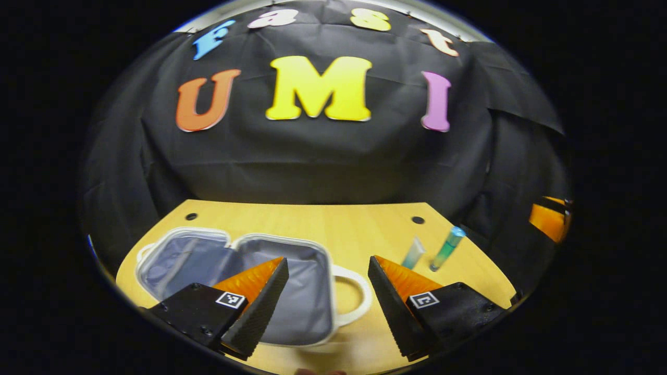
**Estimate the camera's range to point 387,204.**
24.8 inches

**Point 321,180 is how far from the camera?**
22.4 inches

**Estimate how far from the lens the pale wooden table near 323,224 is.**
19.6 inches

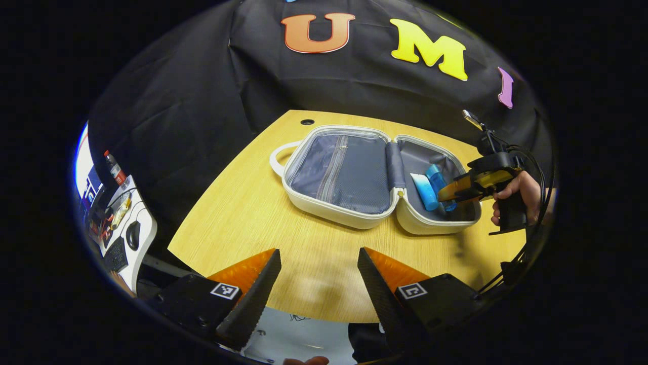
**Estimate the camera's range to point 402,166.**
11.4 inches

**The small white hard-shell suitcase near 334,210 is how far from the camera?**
9.1 inches

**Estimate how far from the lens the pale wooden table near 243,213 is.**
10.8 inches

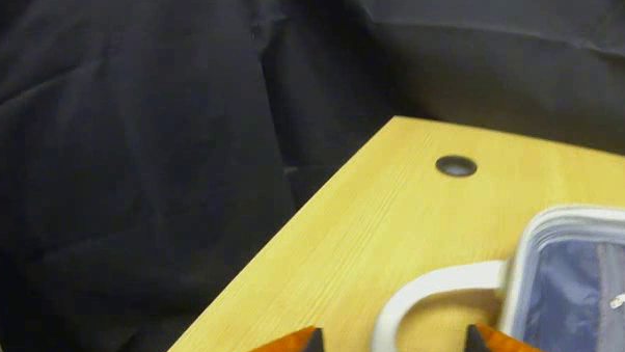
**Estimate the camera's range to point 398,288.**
8.7 inches

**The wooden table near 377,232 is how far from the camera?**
10.9 inches

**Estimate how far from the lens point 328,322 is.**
8.0 inches

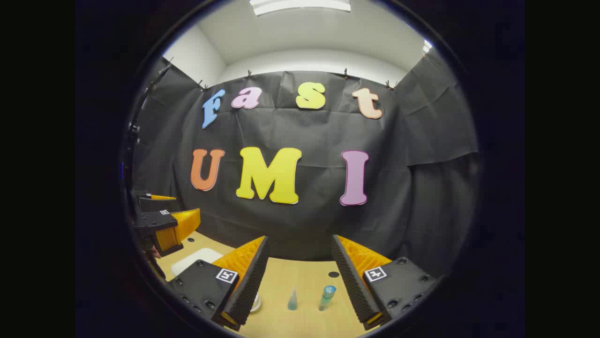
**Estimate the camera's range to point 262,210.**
31.4 inches

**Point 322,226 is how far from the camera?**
30.3 inches

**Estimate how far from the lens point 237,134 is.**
33.3 inches

